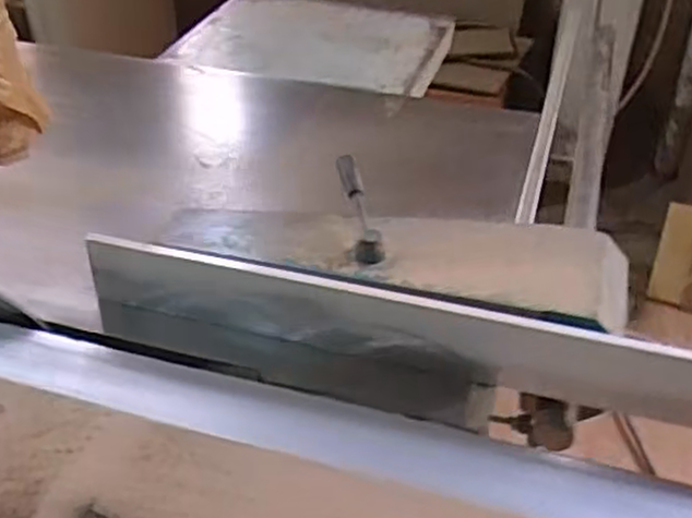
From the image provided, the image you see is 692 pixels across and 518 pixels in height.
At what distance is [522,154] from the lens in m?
1.08

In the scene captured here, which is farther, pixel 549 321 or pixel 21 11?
pixel 21 11

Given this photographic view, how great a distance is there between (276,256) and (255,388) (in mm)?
137

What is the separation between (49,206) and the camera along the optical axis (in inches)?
42.06

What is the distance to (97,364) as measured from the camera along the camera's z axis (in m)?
0.78

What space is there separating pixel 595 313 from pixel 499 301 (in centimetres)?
8.8

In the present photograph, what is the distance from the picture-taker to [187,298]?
806 millimetres

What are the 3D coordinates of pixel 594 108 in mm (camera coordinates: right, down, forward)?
(386, -234, 1273)

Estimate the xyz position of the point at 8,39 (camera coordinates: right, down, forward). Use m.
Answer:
(-0.305, -0.198, 0.726)

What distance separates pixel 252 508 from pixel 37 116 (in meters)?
0.41

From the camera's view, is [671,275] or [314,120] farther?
[671,275]

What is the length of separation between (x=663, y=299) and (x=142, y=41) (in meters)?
1.61

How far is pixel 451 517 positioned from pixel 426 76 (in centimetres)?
87.1

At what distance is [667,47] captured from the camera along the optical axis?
7.294 ft

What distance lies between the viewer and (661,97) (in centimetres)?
226.7

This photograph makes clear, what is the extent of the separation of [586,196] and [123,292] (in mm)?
605

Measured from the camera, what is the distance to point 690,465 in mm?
1695

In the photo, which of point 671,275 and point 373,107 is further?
point 671,275

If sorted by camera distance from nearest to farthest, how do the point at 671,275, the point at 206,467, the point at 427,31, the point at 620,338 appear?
the point at 206,467 → the point at 620,338 → the point at 427,31 → the point at 671,275

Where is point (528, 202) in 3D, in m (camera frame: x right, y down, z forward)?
(0.232, -0.072, 1.039)

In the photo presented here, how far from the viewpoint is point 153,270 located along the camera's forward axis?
31.76 inches

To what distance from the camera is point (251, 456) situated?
0.67 metres

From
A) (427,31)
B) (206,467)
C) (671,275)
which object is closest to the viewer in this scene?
(206,467)
